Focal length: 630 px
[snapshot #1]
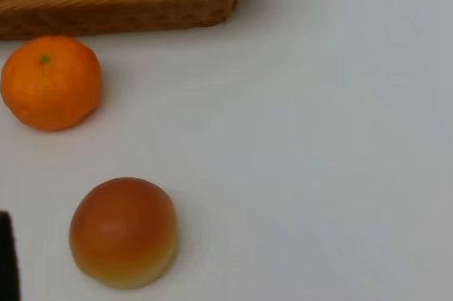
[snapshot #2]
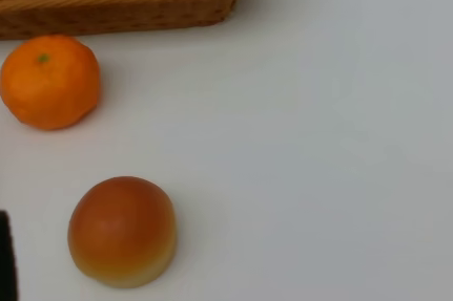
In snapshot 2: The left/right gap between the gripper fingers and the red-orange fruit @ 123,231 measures 6.6 cm left.
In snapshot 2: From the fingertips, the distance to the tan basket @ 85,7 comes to 41.0 cm.
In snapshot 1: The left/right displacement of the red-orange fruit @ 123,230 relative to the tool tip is 6.4 cm left.
